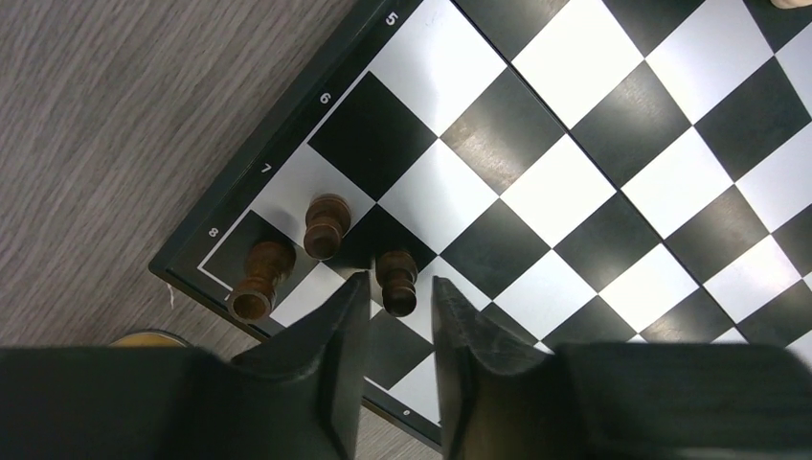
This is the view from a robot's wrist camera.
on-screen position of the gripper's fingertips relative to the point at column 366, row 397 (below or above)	Above.
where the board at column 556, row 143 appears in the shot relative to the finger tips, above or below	Above.
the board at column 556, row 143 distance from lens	5.7 inches.
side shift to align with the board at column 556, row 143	2.2 inches to the right.
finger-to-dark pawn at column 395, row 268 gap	0.2 inches.
